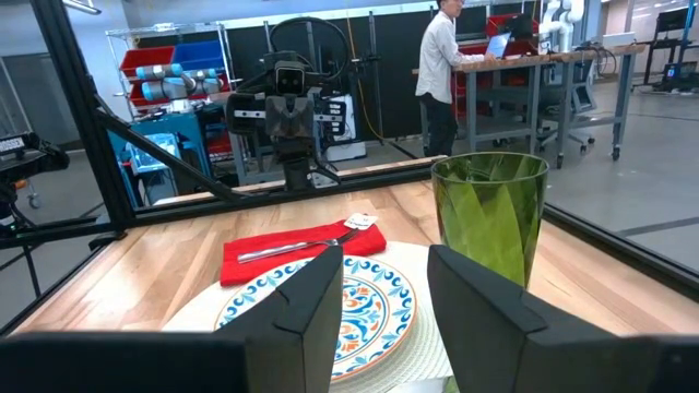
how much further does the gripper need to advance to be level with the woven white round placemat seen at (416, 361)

0.136 meters

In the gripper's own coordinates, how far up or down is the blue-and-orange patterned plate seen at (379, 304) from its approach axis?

Down: 0.177 meters

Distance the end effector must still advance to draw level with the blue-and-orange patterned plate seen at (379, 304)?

0.211 meters

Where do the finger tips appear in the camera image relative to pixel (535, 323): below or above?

Above

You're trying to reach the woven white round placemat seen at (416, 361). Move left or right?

Right

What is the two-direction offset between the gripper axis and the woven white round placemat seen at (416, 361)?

Right: 0.045 meters / down: 0.180 meters

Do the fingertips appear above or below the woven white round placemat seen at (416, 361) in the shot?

Above

